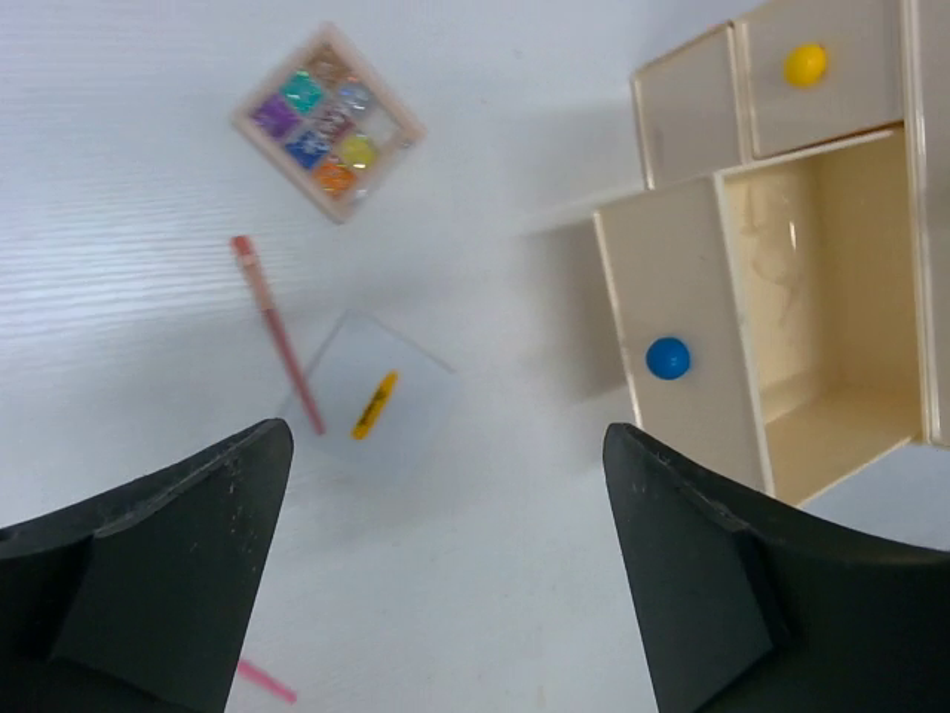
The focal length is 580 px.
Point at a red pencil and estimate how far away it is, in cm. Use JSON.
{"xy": [278, 340], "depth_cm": 29.3}
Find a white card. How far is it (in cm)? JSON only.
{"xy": [371, 389], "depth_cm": 31.1}
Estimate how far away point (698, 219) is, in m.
0.231
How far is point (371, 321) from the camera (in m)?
0.310
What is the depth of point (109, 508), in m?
0.087
